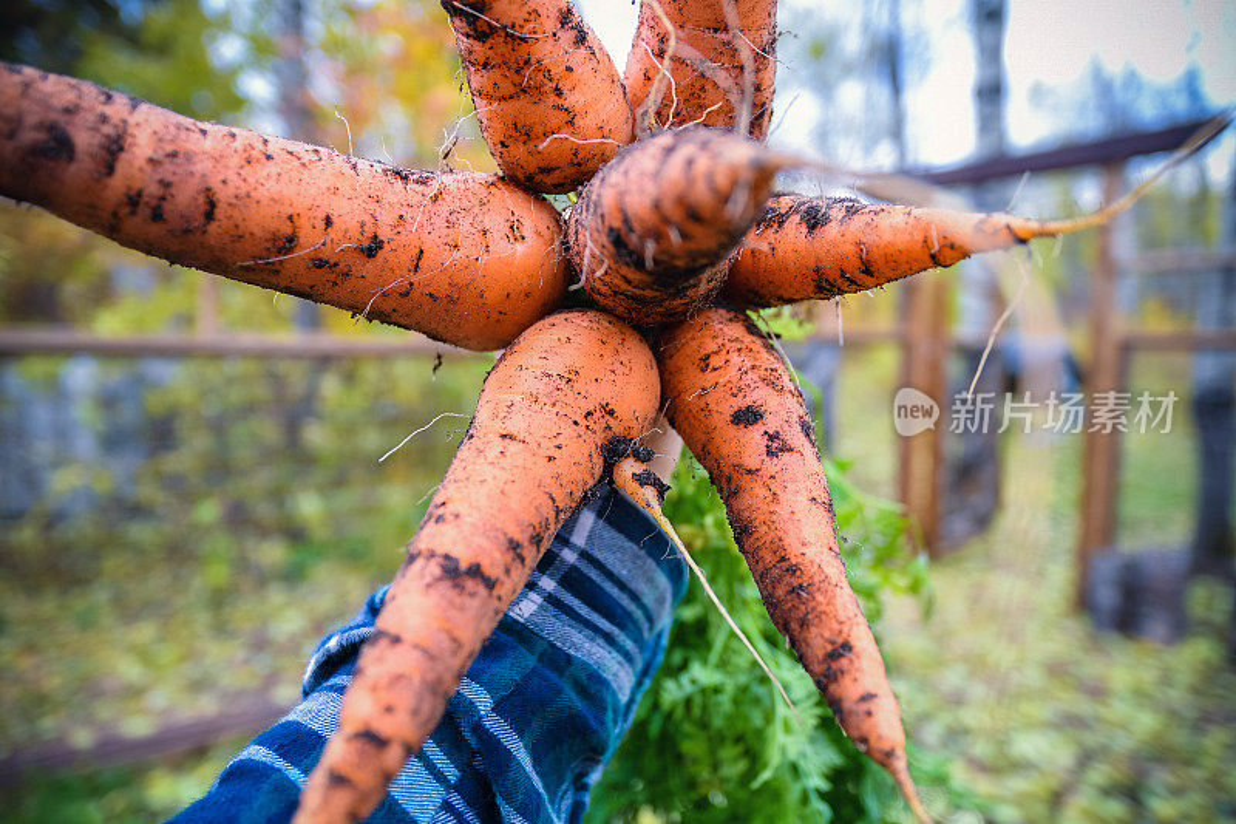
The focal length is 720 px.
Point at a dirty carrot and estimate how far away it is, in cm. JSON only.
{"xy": [481, 541], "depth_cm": 17.6}
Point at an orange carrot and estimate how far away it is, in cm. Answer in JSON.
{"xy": [782, 512], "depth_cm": 20.2}
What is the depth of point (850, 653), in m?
0.19
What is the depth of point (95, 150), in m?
0.17
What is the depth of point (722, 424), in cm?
21.2
